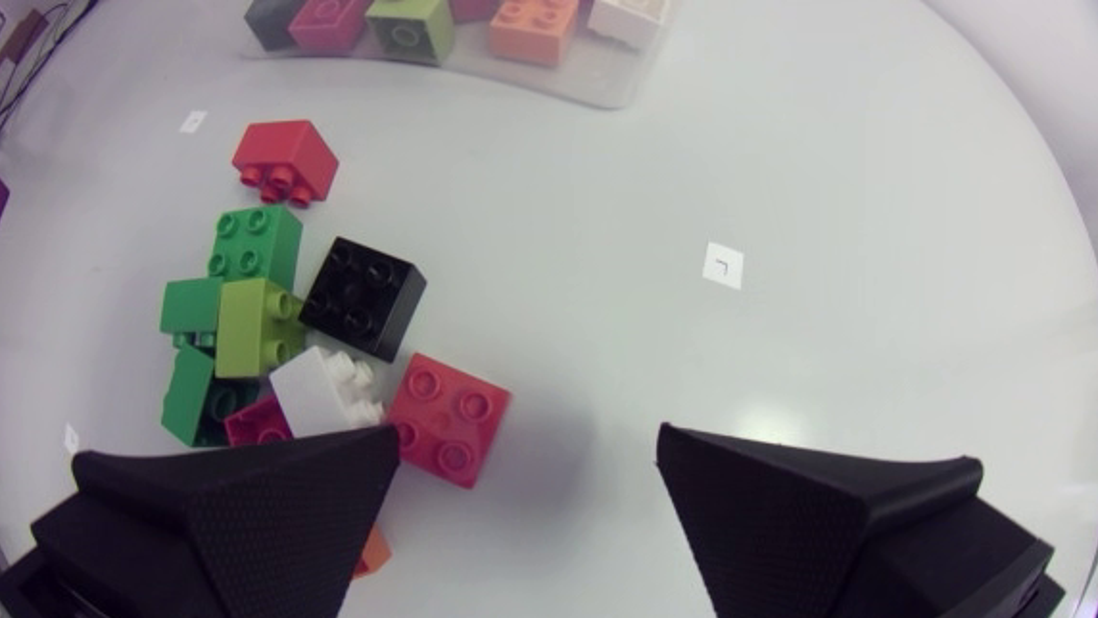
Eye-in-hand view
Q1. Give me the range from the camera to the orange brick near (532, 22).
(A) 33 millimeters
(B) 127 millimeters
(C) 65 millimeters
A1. (B)

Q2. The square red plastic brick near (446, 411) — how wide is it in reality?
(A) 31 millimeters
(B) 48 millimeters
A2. (A)

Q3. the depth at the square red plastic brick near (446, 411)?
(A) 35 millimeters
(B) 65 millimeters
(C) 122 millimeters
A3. (C)

